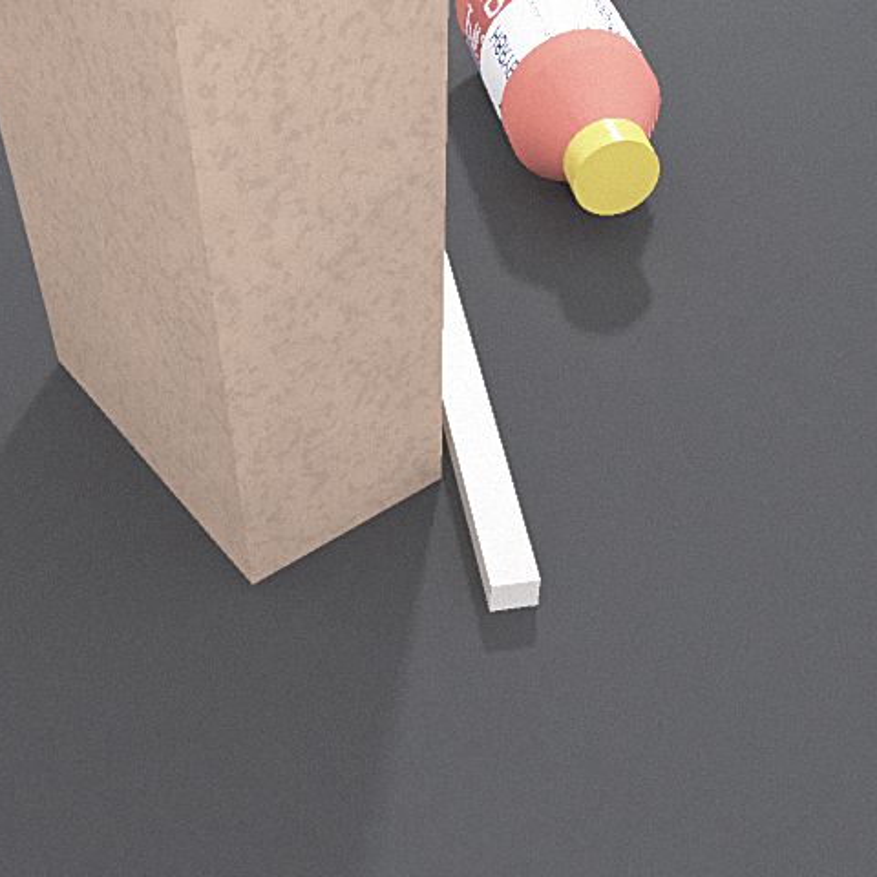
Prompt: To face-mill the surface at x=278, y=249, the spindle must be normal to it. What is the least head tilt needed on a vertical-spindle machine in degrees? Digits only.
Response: 90

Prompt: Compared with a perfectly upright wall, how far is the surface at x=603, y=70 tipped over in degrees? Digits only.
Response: 58

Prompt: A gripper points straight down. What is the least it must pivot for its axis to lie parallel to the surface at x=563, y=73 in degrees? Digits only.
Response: 50

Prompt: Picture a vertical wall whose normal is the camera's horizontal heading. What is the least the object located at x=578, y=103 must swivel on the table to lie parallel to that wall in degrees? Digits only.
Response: 78

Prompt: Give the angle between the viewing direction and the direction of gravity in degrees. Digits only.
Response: 44

